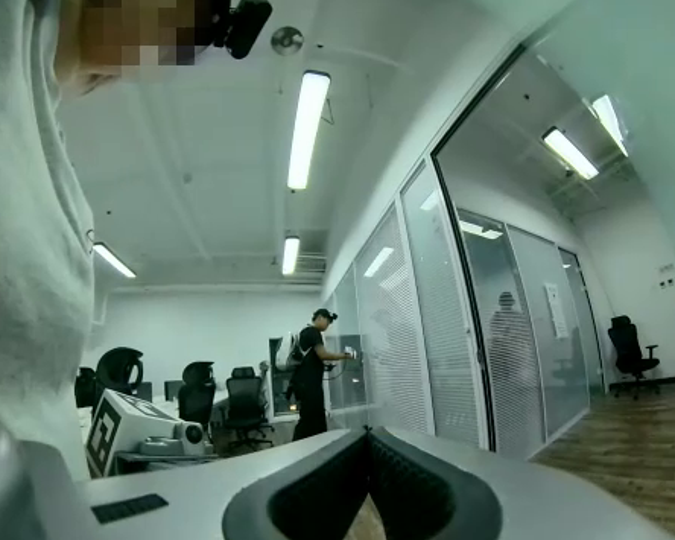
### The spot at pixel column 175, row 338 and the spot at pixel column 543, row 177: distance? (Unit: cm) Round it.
742 centimetres

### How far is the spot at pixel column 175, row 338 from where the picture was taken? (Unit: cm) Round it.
421 centimetres

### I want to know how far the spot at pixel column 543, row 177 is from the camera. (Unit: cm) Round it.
281 centimetres

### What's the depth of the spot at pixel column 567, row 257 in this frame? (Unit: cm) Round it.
253 centimetres

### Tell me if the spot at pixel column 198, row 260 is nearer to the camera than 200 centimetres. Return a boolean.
false

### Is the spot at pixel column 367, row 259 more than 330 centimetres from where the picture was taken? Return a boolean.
false

